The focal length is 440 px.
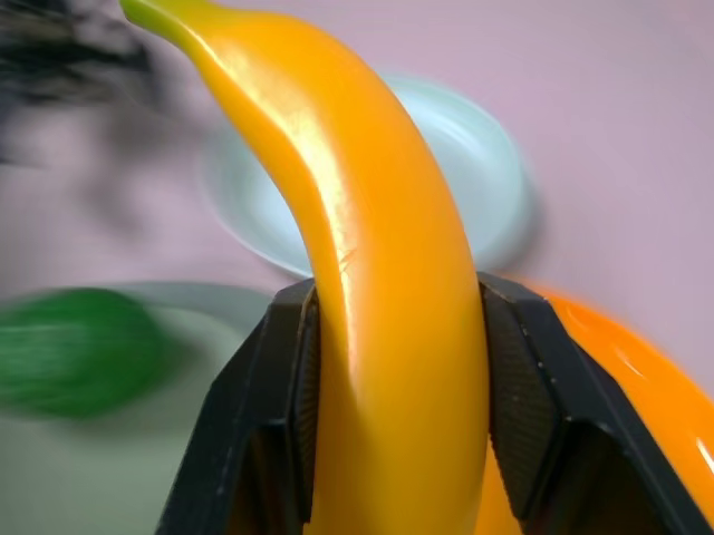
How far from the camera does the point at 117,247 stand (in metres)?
0.252

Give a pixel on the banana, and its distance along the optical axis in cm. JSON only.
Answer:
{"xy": [367, 278], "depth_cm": 8.1}

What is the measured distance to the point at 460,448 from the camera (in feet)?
0.250

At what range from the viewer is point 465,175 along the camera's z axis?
0.291 m

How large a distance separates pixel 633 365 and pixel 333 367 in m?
0.180

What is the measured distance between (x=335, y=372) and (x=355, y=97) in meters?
0.059

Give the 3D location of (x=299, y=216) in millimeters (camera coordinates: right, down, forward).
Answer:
(-11, -11, 96)

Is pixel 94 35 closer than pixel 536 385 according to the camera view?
No

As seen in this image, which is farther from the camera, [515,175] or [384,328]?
[515,175]

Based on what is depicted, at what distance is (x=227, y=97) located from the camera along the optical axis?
0.342 feet

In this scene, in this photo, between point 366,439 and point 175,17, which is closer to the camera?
point 366,439

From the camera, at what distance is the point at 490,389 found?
3.29 inches

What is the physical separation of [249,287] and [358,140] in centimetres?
15.8

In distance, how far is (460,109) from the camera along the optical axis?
1.028 ft

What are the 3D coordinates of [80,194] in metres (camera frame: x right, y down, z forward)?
(-0.171, -0.046, 0.276)

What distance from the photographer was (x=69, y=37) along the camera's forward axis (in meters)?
0.256

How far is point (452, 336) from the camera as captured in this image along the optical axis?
0.079 metres
